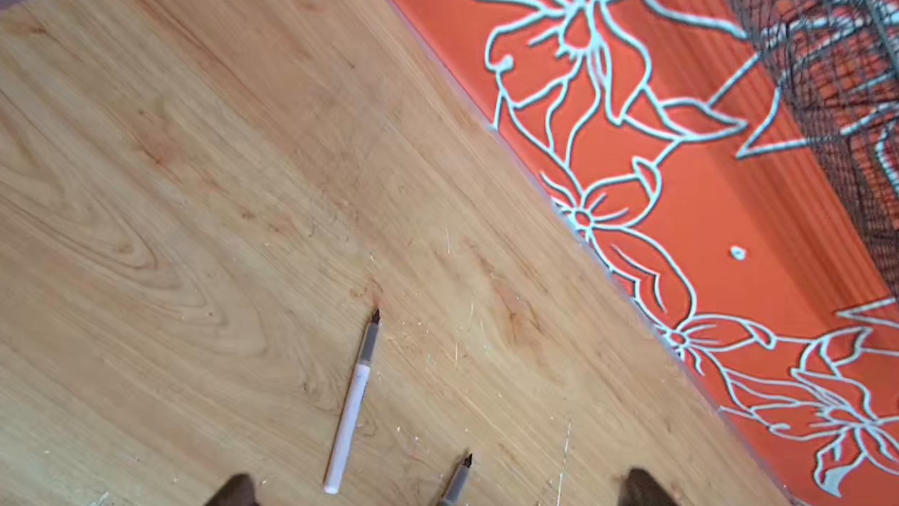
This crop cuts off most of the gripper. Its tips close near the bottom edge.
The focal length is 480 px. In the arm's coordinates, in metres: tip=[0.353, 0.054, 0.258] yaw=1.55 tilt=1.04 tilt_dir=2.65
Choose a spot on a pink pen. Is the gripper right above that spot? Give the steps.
Pink pen: pixel (353, 407)
Going straight down, the gripper lands at: (163, 469)
Error right in the image ≈ 0.113 m
Error up in the image ≈ 0.035 m
Image right, in the arm's axes = (cos(yaw), sin(yaw)) = (cos(1.55), sin(1.55)) = (0.021, 1.000)
Image up, in the arm's axes = (-sin(yaw), cos(yaw)) = (-1.000, 0.021)
Move = error right × image right + error up × image up = 0.113 × (0.021, 1.000) + 0.035 × (-1.000, 0.021) = (-0.033, 0.114) m
New position = tip + move = (0.353, 0.054) + (-0.033, 0.114) = (0.320, 0.168) m
Length of the move = √((-0.033)² + 0.114²) = 0.119 m
Lined up (within 0.02 m)? 0.119 ≥ 0.02, so no
